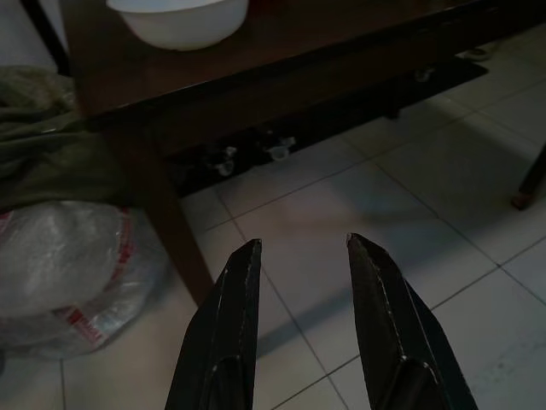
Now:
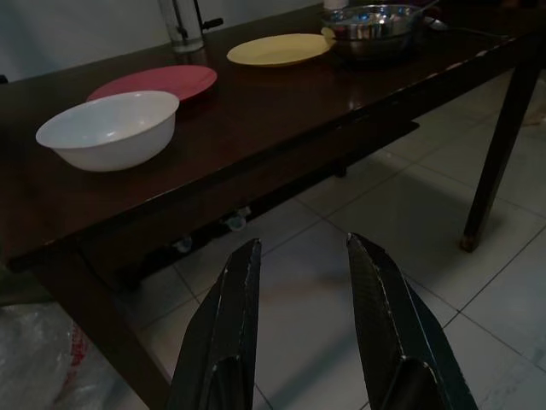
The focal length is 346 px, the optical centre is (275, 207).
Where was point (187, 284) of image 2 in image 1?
[226, 206]
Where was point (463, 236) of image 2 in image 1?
[518, 192]
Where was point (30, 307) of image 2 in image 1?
[84, 204]
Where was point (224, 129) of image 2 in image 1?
[296, 22]
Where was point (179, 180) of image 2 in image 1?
[250, 64]
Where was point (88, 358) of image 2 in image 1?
[133, 257]
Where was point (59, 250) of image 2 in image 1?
[129, 118]
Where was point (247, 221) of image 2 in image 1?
[290, 153]
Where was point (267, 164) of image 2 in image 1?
[341, 61]
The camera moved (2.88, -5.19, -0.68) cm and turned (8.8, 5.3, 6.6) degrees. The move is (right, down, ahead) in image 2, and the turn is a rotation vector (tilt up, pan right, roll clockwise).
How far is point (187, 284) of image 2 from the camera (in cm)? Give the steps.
Same point in image 1: (226, 206)
Lens distortion: small
Corrected for the turn = (226, 206) rotated by (-8.8, -5.3, -6.6) degrees = (195, 268)
Shift in y = 268 - 284 = -16 px
Pixels from centre = 268 - 207 = 61 px
Depth = (focal length * move down - pixels from centre * move ahead) / shift = (346 * (-5.19) - 61 * (-0.68)) / (-16) = (-1795.74 - (-41.48)) / (-16) = -1754.26 / (-16) = 109.6 cm
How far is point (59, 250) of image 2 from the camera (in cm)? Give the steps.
Same point in image 1: (129, 118)
Lens distortion: small
Corrected for the turn = (129, 118) rotated by (-8.8, -5.3, -6.6) degrees = (87, 190)
Shift in y = 190 - 250 = -60 px
Pixels from centre = 190 - 207 = -17 px
Depth = (focal length * move down - pixels from centre * move ahead) / shift = (346 * (-5.19) - (-17) * (-0.68)) / (-60) = (-1795.74 - 11.56) / (-60) = -1807.3 / (-60) = 30.1 cm
